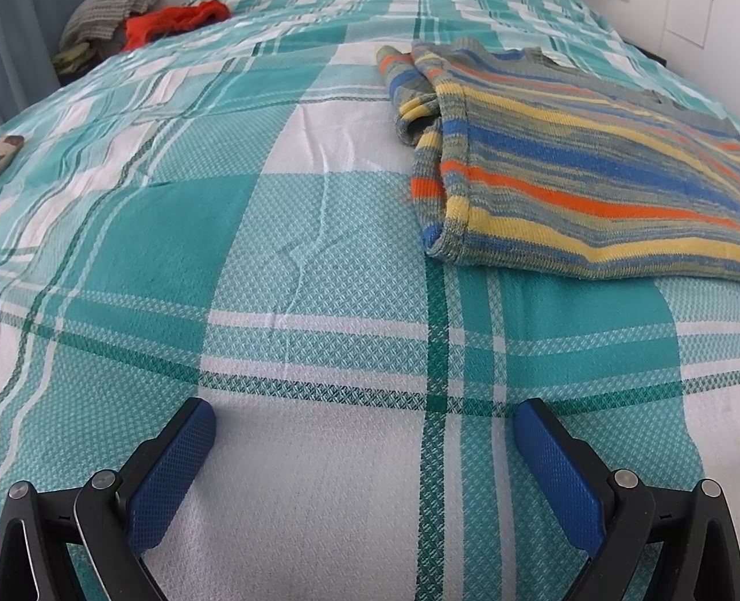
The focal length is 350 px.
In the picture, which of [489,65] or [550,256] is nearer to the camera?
[550,256]

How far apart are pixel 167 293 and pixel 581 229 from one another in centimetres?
15.4

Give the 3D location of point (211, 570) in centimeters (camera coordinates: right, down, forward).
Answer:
(-4.3, 7.3, 6.8)

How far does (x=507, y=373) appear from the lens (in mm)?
98

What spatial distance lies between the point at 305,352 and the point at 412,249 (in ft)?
0.160

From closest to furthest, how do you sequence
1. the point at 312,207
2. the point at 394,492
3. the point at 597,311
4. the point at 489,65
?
1. the point at 394,492
2. the point at 597,311
3. the point at 312,207
4. the point at 489,65

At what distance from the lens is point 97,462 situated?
78 millimetres

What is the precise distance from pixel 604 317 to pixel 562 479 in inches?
2.50

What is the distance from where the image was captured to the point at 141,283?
11.1 centimetres

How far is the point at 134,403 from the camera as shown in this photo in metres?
0.091

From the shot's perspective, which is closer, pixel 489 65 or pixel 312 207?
pixel 312 207

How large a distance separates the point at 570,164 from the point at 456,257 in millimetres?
83

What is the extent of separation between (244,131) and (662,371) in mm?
225

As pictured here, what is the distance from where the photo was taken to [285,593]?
2.58 inches

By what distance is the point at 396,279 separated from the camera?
11.2cm

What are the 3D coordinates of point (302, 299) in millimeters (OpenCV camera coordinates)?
(-21, 0, 109)

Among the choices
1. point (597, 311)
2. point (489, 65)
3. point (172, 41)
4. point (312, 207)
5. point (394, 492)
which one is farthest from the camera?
point (172, 41)

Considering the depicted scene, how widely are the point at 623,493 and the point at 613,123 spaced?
185 mm

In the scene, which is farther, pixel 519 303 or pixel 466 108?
pixel 466 108

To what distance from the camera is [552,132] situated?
13.8 cm

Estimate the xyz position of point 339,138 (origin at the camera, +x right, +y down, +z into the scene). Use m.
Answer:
(-0.015, -0.081, 0.162)

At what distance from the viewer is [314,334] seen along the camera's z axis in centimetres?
10.4

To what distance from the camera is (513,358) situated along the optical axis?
10.1 centimetres
